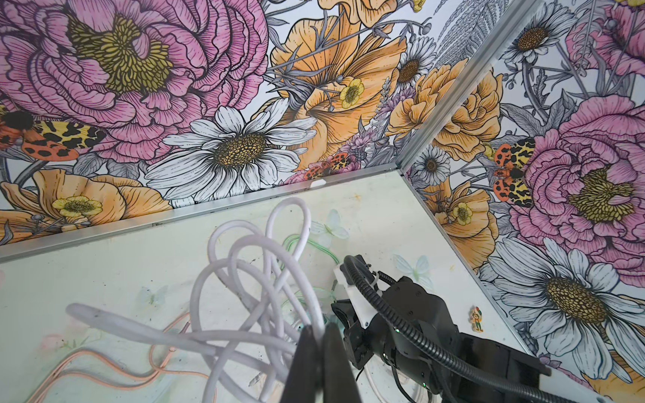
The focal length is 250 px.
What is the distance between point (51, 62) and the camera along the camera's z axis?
0.274 meters

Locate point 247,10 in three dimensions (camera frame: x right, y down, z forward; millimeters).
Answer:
(-99, -233, 324)

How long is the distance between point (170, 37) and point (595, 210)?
0.800 meters

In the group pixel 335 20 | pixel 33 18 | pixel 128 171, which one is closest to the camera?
pixel 33 18

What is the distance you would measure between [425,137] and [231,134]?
57.9cm

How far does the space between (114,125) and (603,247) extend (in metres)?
0.906

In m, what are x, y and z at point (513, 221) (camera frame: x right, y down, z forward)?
(0.486, 0.047, 0.648)

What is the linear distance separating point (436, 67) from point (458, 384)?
0.584m

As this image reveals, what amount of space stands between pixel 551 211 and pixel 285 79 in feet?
2.101

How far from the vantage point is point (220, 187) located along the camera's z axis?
0.567 meters

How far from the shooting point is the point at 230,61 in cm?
36.3

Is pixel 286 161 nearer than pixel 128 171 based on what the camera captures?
No

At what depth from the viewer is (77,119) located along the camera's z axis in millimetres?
330

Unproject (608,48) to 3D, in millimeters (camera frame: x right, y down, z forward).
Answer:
(519, -260, 457)

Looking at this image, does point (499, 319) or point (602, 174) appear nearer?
point (602, 174)

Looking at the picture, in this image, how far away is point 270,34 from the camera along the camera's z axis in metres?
0.360

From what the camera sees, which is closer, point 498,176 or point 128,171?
point 128,171

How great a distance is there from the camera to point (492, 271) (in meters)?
0.720

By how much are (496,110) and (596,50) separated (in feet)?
0.599

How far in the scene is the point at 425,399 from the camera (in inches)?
19.02

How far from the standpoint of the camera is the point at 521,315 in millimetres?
679

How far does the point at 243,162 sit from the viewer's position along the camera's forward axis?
53.7 cm

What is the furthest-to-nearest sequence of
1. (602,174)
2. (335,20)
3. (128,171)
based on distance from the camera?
(602,174) > (128,171) > (335,20)
